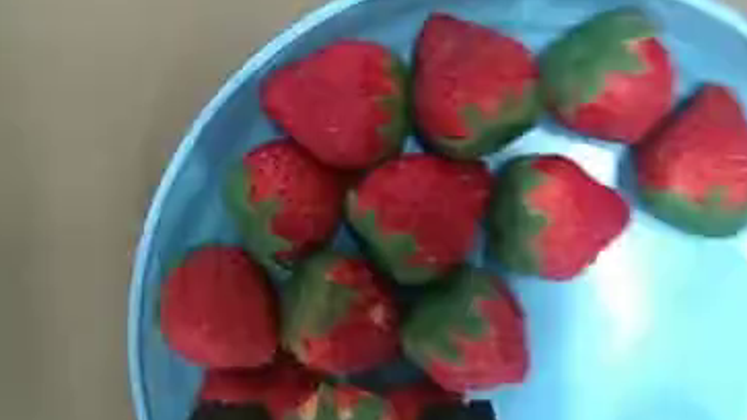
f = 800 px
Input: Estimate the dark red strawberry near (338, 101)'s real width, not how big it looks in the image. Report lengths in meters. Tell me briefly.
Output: About 0.036 metres, judging by the image.
